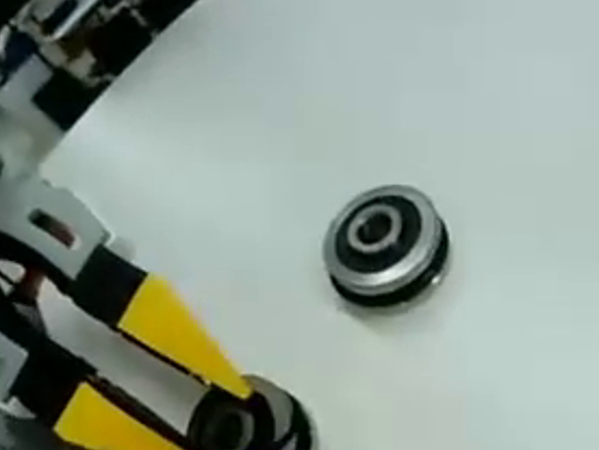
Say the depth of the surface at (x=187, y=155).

About 0.298 m.

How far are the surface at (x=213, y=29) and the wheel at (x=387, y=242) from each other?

About 0.384 m apart.

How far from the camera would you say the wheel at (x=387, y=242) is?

Depth: 0.144 m.

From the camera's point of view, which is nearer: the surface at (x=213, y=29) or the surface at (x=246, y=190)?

Should be the surface at (x=246, y=190).

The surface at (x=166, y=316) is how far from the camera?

Depth: 0.135 m.

